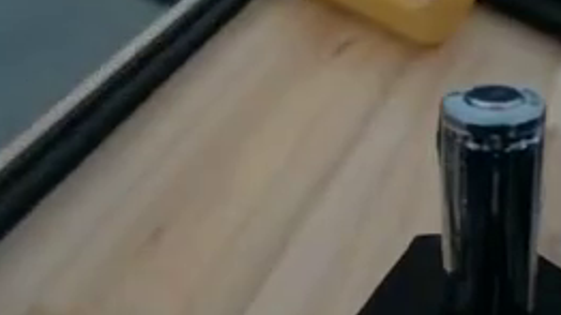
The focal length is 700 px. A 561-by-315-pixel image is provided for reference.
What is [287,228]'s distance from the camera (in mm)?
417

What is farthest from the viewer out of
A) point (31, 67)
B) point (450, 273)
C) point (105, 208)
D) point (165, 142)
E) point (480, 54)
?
point (31, 67)

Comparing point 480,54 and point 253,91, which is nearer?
point 253,91

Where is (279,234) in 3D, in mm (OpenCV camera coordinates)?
(1, 45, 414)

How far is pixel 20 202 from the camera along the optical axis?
0.400 meters

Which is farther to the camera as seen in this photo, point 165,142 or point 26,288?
point 165,142

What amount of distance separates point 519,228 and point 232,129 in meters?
0.400

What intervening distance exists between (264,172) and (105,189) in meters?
0.092

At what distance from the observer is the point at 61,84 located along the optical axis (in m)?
1.633

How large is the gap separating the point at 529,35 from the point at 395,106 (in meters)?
0.173

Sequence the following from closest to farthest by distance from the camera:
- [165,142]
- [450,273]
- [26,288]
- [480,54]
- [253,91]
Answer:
[450,273]
[26,288]
[165,142]
[253,91]
[480,54]

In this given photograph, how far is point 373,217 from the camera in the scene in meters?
0.429

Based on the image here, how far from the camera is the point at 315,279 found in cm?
39.6

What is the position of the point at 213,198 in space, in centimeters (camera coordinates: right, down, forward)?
(-3.8, 2.4, 42.5)

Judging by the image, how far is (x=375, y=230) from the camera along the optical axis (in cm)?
42.3

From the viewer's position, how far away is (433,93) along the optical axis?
0.512m

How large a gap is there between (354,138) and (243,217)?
100 mm

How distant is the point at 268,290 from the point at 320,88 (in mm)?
168

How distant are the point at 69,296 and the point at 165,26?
0.662 ft

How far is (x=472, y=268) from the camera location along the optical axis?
73 mm

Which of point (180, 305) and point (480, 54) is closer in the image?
point (180, 305)

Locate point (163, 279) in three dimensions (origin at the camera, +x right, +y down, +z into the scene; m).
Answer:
(-0.060, 0.065, 0.388)

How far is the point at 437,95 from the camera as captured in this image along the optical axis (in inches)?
20.15
